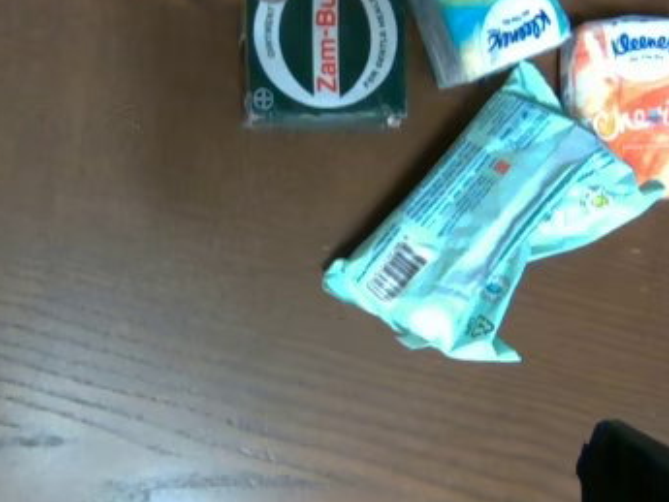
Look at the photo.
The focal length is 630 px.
Q1. How far must I translate sideways so my jaws align with the green packet near (528, 192) (millimetres)? No need to be exact. Don't use digits.
A1. Right: ninety-eight millimetres

Q2. How should I move, left or right, to get my gripper in line with the barcode?
A2. Right

Q3. To get my fingers lined up with the small box near (326, 0), which way and how far do I move sideways (millimetres)? No need to be exact. Don't use digits.
A3. Right: twenty millimetres

Q4. Guess how far the barcode is from the lens. [millimetres] No need to be exact. Don't use digits.
A4. Two hundred forty-four millimetres

Q5. Using the camera on my hand, how far up or down is the small box near (326, 0) from where I point (millimetres)? No need to be exact. Don't use digits.
A5. Up: forty-seven millimetres

